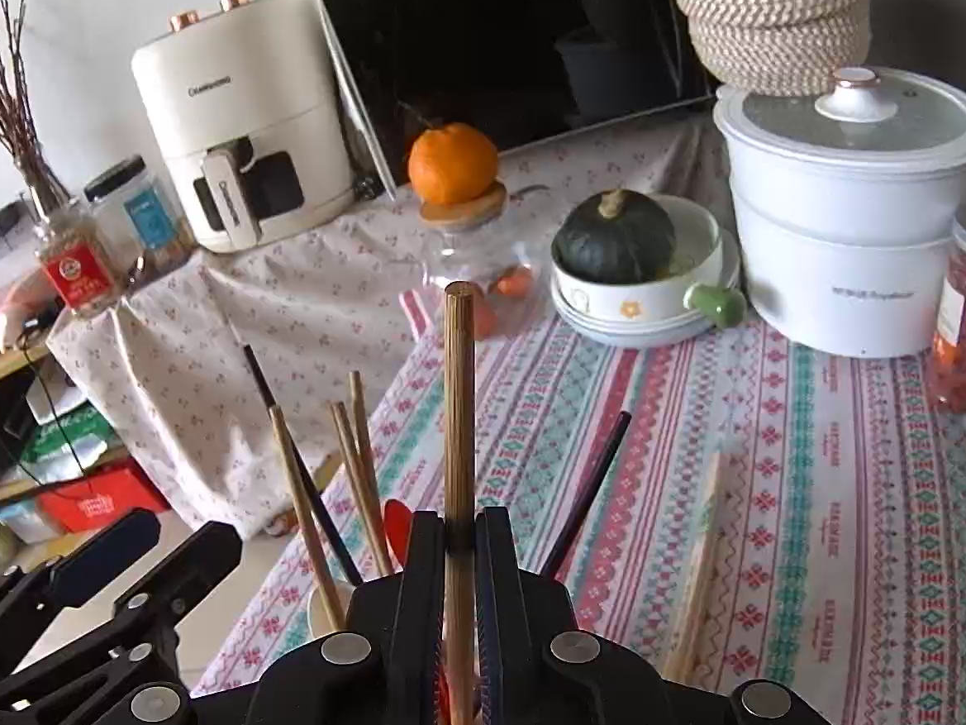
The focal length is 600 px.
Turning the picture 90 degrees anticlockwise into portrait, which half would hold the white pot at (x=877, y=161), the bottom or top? Top
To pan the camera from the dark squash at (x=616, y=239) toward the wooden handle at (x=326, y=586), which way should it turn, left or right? Left
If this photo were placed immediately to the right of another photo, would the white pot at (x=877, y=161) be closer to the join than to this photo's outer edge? No
